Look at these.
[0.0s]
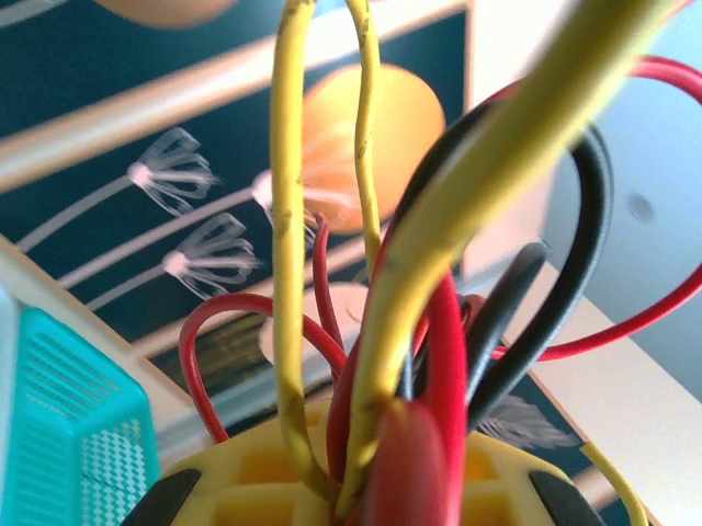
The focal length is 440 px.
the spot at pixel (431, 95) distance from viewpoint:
59.8 cm.
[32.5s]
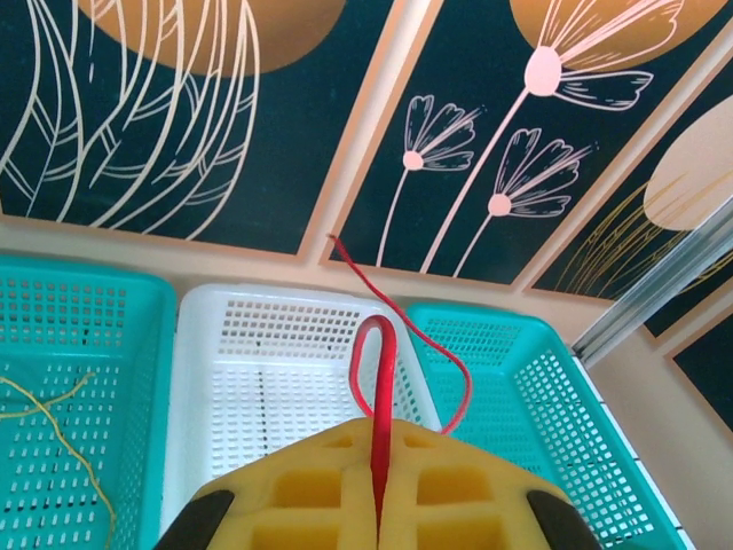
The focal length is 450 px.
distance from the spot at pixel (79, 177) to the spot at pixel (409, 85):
33.8 cm.
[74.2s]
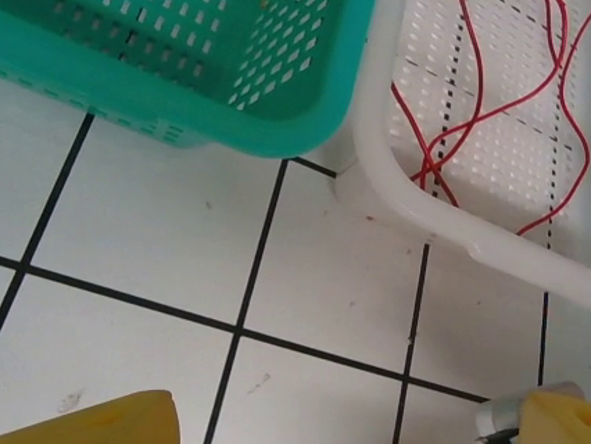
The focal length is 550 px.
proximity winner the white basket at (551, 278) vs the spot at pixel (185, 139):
The white basket at (551, 278).
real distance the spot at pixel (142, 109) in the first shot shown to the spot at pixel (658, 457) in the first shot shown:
91.6 cm.
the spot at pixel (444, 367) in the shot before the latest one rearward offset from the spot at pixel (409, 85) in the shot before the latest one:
23.8 cm.
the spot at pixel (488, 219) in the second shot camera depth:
60.4 cm.
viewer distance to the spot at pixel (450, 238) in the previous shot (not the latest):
61.4 cm.
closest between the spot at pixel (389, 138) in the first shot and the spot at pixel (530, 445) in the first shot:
The spot at pixel (389, 138) in the first shot.
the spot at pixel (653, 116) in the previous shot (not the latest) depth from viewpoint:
53.6 cm.
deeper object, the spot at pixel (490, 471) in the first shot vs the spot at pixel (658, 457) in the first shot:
The spot at pixel (658, 457) in the first shot.
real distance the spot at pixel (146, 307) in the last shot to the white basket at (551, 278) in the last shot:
18.1 cm.
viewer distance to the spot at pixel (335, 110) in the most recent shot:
20.1 cm.
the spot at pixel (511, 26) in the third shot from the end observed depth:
57.8 cm.
